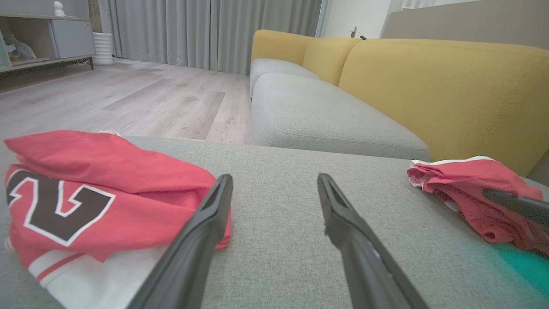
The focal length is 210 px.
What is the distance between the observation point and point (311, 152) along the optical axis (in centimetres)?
40.7

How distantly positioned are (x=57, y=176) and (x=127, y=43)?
12.616ft

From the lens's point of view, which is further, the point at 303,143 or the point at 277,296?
the point at 303,143

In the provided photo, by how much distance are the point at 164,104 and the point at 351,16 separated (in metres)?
1.948

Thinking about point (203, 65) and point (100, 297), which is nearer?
point (100, 297)

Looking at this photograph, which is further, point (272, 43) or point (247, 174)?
point (272, 43)

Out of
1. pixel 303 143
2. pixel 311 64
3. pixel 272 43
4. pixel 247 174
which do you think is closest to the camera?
pixel 247 174

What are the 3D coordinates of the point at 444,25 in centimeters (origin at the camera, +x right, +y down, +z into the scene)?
(89.5, -68.2, 111.3)

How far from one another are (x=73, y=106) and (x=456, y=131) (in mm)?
2004

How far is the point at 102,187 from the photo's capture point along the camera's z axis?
146 millimetres

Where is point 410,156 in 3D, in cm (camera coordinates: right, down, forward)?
(42.4, 0.6, 66.2)

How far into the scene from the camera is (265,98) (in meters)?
0.893

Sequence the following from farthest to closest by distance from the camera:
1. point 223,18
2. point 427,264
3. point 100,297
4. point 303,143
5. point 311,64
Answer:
point 223,18 → point 311,64 → point 303,143 → point 427,264 → point 100,297

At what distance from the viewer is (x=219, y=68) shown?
11.018 feet

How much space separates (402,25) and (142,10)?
127.23 inches

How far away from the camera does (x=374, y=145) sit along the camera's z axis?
636mm

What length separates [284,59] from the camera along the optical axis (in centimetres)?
269.1

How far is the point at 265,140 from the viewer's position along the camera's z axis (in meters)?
0.634

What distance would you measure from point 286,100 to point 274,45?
7.165 feet

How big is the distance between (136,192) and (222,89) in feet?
7.592

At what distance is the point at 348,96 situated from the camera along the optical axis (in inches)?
43.71

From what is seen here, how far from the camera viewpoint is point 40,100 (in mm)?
1336

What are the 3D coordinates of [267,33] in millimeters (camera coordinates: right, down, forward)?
(-83, -1500, 2685)
